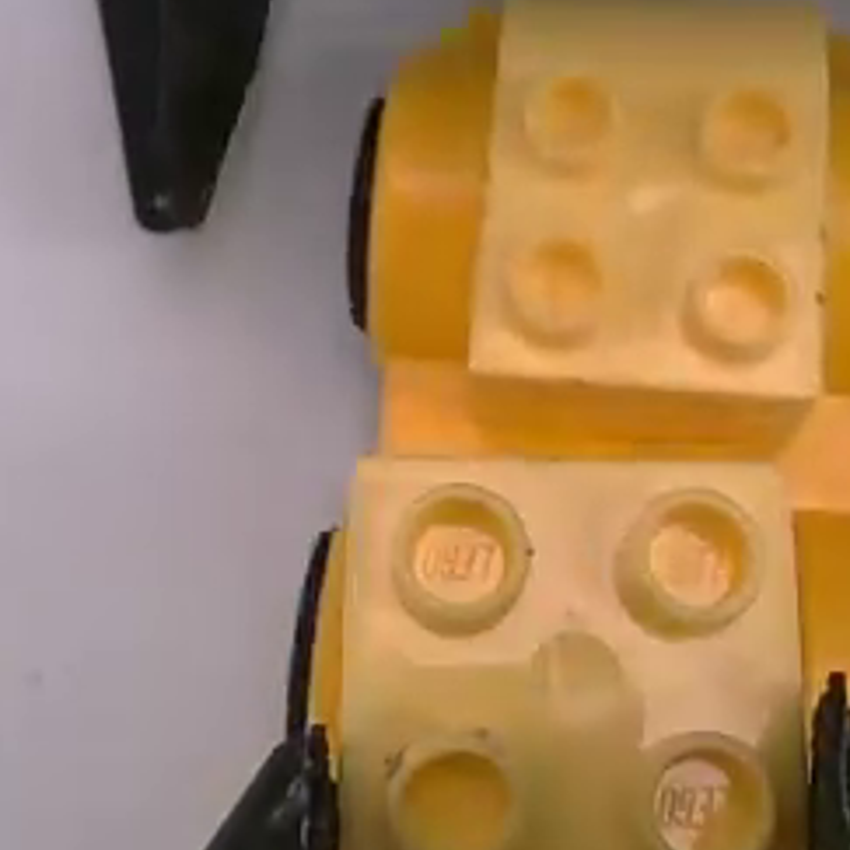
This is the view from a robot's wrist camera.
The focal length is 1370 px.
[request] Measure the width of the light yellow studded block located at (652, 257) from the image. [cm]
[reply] 3.1
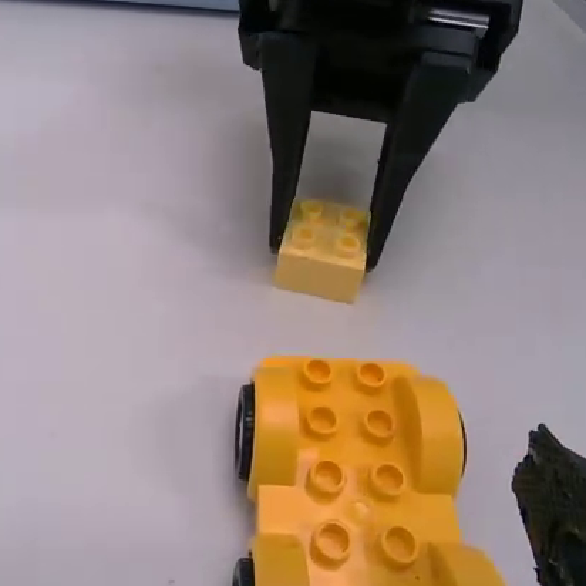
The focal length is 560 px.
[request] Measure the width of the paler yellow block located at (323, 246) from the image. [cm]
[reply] 3.2
